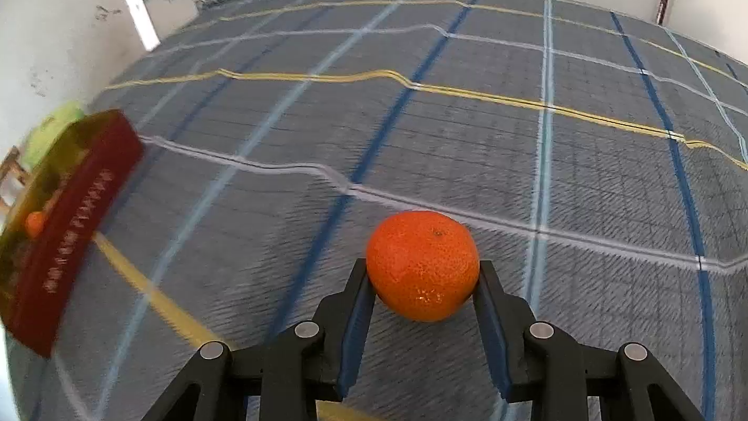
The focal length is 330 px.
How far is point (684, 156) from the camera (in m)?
0.181
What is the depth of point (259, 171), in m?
0.195
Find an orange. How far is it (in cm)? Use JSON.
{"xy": [422, 258], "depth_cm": 10.2}
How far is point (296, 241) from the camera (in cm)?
15.7
